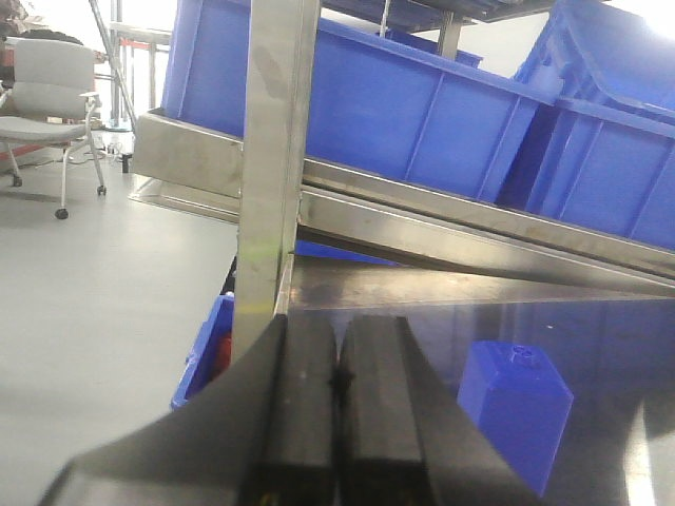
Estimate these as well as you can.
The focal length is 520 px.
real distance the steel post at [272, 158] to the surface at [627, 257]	467 millimeters.
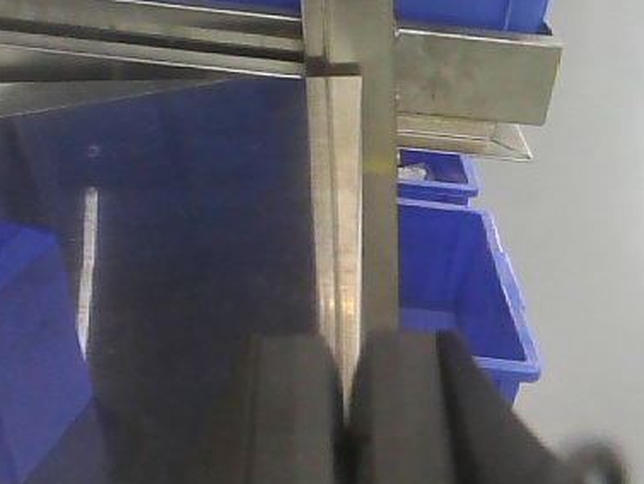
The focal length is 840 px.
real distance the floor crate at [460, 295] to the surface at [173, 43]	715 millimeters.
